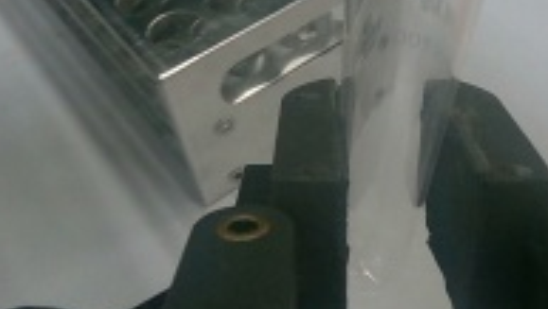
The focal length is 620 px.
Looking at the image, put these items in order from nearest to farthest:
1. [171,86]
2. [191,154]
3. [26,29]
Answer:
[171,86] → [191,154] → [26,29]

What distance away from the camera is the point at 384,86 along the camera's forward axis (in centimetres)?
7.5

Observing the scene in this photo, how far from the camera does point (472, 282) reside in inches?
3.11

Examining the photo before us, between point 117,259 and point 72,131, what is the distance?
75 mm

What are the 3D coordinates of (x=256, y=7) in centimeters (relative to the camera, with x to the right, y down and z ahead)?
(-0.5, -5.1, 21.3)

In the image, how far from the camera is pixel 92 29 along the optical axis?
0.253 meters

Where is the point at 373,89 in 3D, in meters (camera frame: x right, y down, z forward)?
(0.012, -0.008, 0.076)

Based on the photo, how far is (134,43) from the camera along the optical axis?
0.688 feet

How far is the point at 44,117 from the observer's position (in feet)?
0.983

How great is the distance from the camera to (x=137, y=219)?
258 mm

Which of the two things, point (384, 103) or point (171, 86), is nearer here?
point (384, 103)

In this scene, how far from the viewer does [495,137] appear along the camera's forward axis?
0.272 ft

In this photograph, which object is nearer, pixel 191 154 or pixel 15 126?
pixel 191 154

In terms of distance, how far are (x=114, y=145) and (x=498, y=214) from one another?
0.230m

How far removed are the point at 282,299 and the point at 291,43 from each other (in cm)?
17.9

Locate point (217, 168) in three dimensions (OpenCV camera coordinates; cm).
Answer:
(-2.1, 0.5, 24.4)

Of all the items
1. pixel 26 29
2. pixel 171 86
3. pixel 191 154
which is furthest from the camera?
pixel 26 29

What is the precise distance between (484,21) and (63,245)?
0.718ft

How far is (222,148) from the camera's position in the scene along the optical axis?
23.7 centimetres

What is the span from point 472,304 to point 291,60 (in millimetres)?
166

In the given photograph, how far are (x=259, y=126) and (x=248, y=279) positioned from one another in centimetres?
17.9

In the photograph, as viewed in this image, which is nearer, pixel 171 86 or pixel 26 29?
pixel 171 86

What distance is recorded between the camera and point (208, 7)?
215mm
